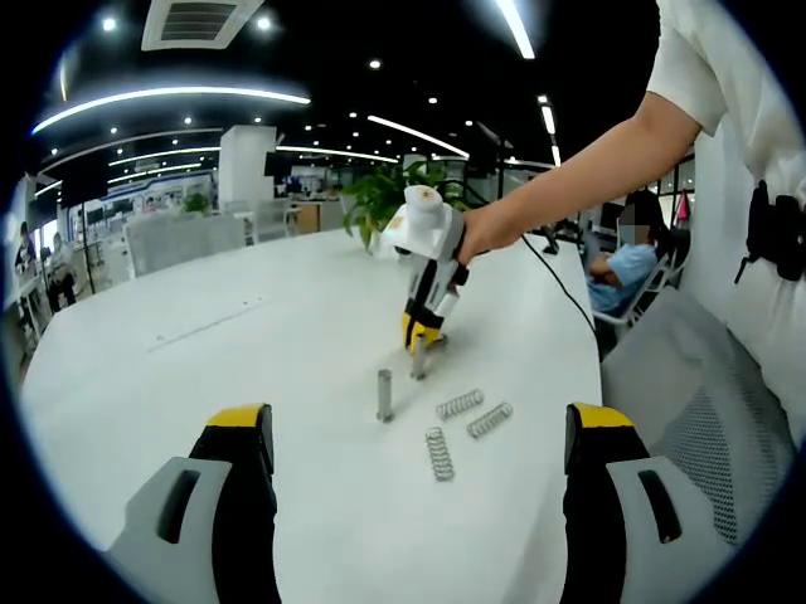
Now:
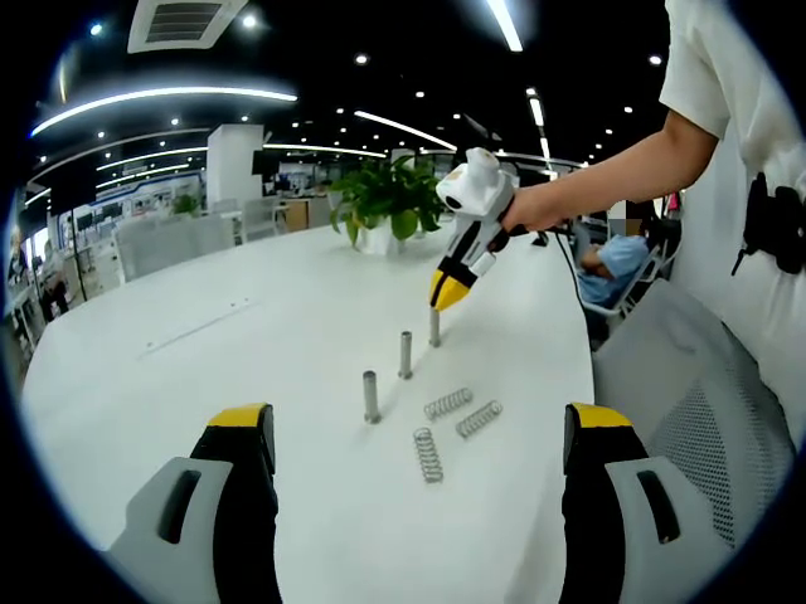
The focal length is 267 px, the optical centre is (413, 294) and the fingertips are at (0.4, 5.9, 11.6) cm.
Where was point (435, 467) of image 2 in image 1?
[446, 466]
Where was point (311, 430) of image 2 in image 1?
[321, 428]
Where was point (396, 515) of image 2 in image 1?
[405, 512]
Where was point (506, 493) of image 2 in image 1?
[514, 493]
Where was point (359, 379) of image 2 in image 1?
[372, 378]
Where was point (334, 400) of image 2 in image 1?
[345, 399]
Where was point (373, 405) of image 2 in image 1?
[386, 404]
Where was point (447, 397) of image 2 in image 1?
[459, 398]
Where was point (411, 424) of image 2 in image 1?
[423, 424]
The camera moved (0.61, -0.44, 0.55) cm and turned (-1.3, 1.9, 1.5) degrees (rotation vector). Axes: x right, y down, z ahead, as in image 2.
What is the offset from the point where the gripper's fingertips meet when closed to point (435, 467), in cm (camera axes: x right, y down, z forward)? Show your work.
Same point in image 1: (446, 466)
Lens distortion: large, but it mostly cancels out here
With the camera's turn undone = (446, 466) rotated by (1.3, -1.9, -1.5) degrees = (441, 456)
Disparity in y = 456 − 467 = -11 px
Pixels from centre = 456 − 294 = 162 px
Depth = (focal length × move down − pixels from centre × move ahead) ÷ disparity = (267 × (-0.44) − 162 × 0.55) ÷ (-11) = (-117.48 − 89.1) ÷ (-11) = -206.58 ÷ (-11) = 18.8 cm
Right of the camera ≈ 1.8 cm
Down from the camera ≈ 14.4 cm
Offset = (right, down, depth) − fingertips = (1.8, 14.4, 18.8) − (0.4, 5.9, 11.6) = (1.4, 8.5, 7.2) cm
Between the fingers? no
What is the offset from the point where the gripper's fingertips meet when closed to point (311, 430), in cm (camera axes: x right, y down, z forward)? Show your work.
Same point in image 1: (321, 428)
Lens distortion: too large to triangulate
Depth by eye ≈ 21.7 cm
Right of the camera ≈ -9.7 cm
Down from the camera ≈ 13.0 cm
Offset = (right, down, depth) − fingertips = (-9.7, 13.0, 21.7) − (0.4, 5.9, 11.6) = (-10.1, 7.1, 10.1) cm
Between the fingers? no
